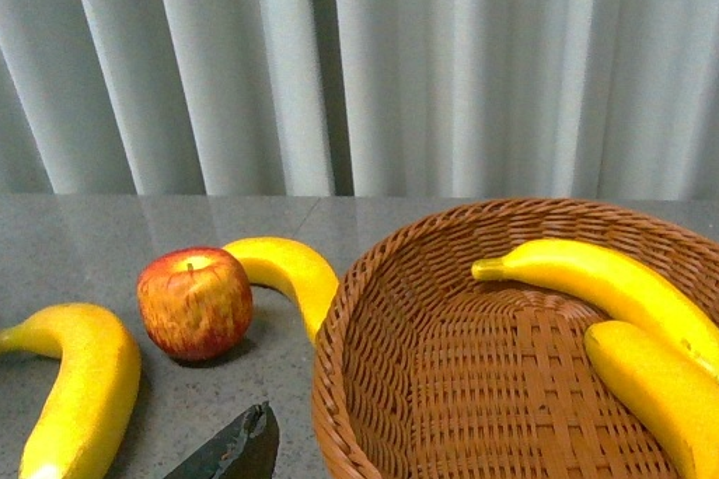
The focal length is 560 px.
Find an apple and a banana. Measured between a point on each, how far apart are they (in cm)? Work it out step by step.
Apple: pixel (195, 296), depth ≈ 34.7 cm
Banana: pixel (70, 447), depth ≈ 26.7 cm
Offset across the image ≈ 7.7 cm
Depth offset = 34.7 - 26.7 = 8.0 cm
Total distance = √(offset across the image² + depth offset²) = √(7.7² + 8.0²) = 11.1 cm
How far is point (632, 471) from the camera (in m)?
0.278
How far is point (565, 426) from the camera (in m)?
0.305
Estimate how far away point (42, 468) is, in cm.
25.6
